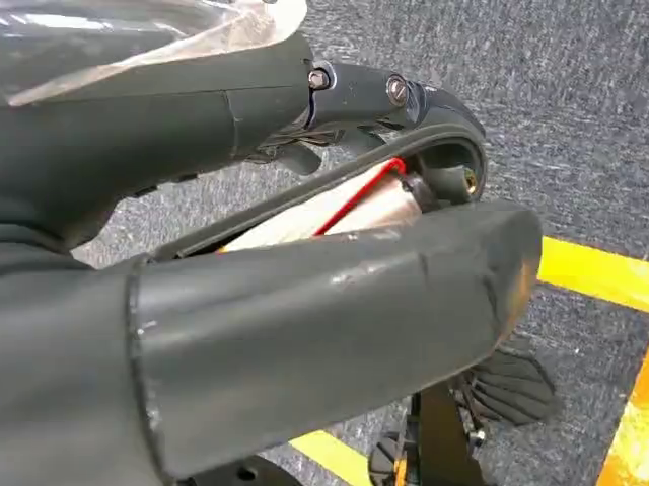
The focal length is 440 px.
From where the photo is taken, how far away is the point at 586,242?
1.742 feet

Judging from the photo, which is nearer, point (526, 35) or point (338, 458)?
point (526, 35)

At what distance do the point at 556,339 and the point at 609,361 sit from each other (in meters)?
0.069

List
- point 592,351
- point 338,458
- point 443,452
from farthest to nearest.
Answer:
point 338,458 → point 592,351 → point 443,452

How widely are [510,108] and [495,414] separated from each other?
17.15 inches

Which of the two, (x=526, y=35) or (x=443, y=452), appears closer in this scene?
(x=443, y=452)

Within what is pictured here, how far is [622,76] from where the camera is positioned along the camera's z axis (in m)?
0.506

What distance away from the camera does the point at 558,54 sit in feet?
1.802

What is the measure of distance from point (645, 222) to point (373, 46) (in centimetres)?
48.8

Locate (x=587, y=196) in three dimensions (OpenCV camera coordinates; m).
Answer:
(0.343, -0.060, 0.530)

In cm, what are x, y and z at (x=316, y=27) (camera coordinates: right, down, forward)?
(-1.1, -38.5, 78.1)

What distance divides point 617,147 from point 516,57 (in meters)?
0.187

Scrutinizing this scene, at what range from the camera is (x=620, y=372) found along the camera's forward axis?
51.0cm

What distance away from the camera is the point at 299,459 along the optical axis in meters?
0.818

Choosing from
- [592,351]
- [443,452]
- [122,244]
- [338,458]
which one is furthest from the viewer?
[122,244]

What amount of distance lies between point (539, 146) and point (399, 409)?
46.4 centimetres

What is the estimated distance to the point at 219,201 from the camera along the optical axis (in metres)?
0.943

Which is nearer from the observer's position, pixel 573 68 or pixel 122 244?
pixel 573 68

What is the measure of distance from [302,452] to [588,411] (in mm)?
508

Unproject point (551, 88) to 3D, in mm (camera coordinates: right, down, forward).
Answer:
(307, -210, 555)

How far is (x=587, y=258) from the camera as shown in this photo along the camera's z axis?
0.531 m

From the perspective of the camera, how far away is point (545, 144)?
1.839 ft

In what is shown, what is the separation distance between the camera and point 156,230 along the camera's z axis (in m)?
1.063
